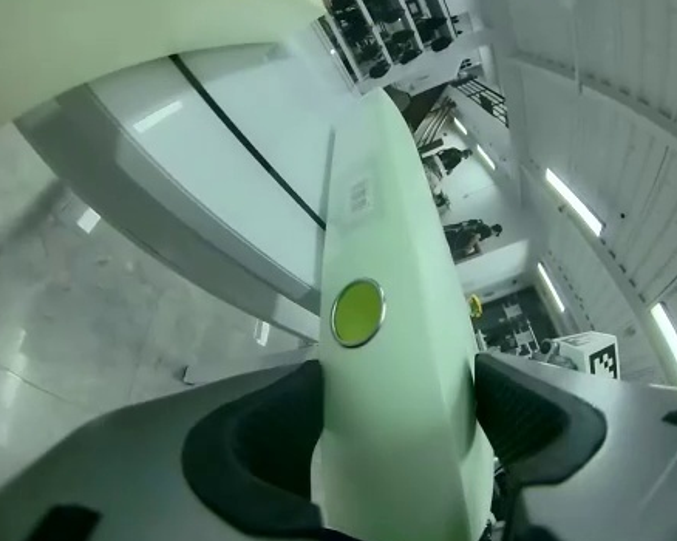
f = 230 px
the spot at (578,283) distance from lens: 9.5 ft.
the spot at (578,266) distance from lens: 8.9 ft.
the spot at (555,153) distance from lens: 7.4 ft.
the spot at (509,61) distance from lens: 6.4 ft.
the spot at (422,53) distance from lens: 6.7 ft.
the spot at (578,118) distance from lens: 4.7 ft.
